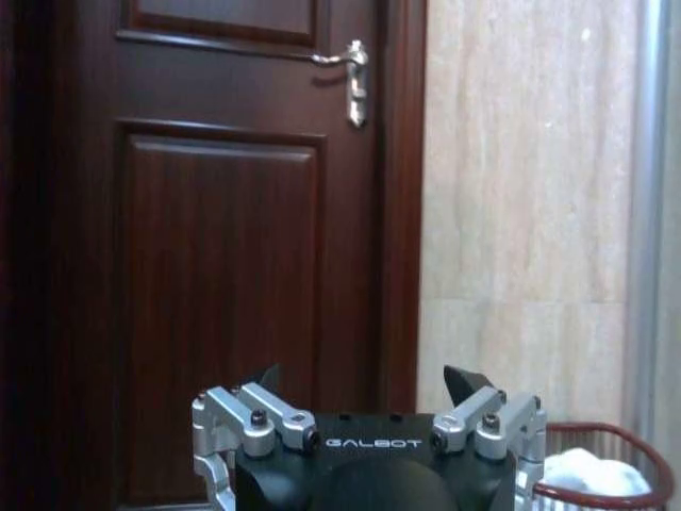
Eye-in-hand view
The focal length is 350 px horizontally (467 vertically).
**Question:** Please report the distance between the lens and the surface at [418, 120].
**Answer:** 69.6 centimetres

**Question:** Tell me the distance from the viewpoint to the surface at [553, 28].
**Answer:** 75.4 centimetres

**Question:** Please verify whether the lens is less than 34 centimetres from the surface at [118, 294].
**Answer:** No

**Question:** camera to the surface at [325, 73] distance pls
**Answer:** 78.6 centimetres

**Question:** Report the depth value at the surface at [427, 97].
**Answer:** 71.5 centimetres

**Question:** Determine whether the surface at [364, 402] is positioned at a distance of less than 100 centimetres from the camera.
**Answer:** Yes

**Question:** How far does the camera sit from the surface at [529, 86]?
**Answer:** 74.7 centimetres

